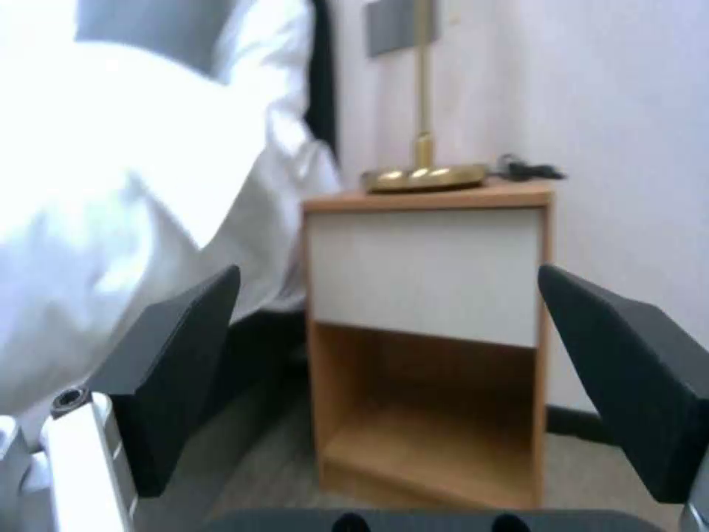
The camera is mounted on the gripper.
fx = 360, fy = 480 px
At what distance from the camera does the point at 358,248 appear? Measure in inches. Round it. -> It's about 23 in away.
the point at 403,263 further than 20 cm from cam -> yes
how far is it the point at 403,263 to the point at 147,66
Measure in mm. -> Approximately 390 mm.
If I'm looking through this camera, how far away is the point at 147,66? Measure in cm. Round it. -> Roughly 43 cm from the viewpoint.
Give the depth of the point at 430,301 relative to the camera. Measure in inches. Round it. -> I'd estimate 22 in.
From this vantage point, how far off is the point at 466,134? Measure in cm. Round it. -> Depth: 80 cm.
